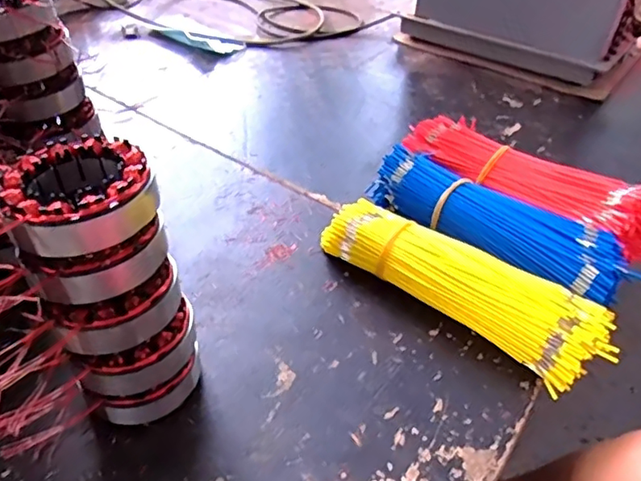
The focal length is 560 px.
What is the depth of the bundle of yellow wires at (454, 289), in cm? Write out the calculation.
Edges: (359, 198), (616, 362)
Real span ≈ 26.7 cm
Span in the image = √((616 - 359)² + (362 - 198)²) = 305 px
Depth = focal length × real span / span in the image = 560 × 26.7 / 305 = 49.0 cm
